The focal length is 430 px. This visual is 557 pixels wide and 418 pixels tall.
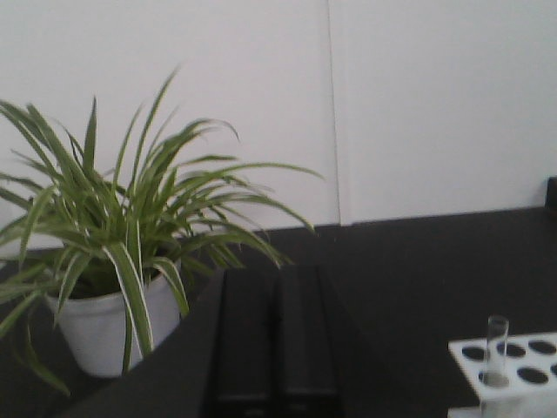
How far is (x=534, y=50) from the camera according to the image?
2.766 ft

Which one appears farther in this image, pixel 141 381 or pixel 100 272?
pixel 100 272

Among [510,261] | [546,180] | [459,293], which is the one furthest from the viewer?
[546,180]

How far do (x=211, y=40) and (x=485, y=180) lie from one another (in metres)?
0.64

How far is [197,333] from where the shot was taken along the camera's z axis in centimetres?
8.6

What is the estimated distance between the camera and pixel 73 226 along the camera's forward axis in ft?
1.62

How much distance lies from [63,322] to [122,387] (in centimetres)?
50.9

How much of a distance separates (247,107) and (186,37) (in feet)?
0.58

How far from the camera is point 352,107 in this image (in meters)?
0.88

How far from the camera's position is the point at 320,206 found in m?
0.94

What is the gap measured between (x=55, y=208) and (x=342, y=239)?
1.794 feet

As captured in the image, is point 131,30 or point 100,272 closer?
point 100,272

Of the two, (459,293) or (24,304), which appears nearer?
(24,304)

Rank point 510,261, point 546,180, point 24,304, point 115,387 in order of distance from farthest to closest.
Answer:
point 546,180
point 510,261
point 24,304
point 115,387

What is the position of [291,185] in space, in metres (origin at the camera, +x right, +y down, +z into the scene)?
(0.051, -0.009, 0.926)

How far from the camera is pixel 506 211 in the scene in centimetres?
92.9

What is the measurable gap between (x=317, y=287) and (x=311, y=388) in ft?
0.11

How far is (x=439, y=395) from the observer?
471 millimetres

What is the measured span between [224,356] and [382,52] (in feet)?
2.78

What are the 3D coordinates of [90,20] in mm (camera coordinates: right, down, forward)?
(-339, -324, 827)

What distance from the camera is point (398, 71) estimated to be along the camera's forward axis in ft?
2.80

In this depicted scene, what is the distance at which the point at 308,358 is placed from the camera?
0.08 m

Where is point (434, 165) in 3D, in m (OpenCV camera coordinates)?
(0.352, -0.051, 0.912)
